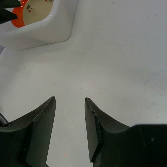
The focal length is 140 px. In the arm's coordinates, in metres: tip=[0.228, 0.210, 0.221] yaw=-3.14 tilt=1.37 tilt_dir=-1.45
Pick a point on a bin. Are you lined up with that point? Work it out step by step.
Bin: at (41, 31)
Where the gripper would land, going straight down: (117, 126)
Offset right in the picture ≈ -0.179 m
Offset up in the picture ≈ 0.292 m
Picture right, in the arm's axes = (cos(yaw), sin(yaw)) = (cos(-3.14), sin(-3.14)) = (-1.000, -0.002)
Picture up, in the arm's axes = (-sin(yaw), cos(yaw)) = (0.002, -1.000)
Move = offset right · picture right + offset up · picture up = -0.179 · (-1.000, -0.002) + 0.292 · (0.002, -1.000) = (0.180, -0.292) m
Target = tip + move = (0.228, 0.210) + (0.180, -0.292) = (0.408, -0.082) m
Distance to move = √(0.180² + (-0.292)²) = 0.343 m
Lined up (within 0.02 m)? 0.343 ≥ 0.02, so no
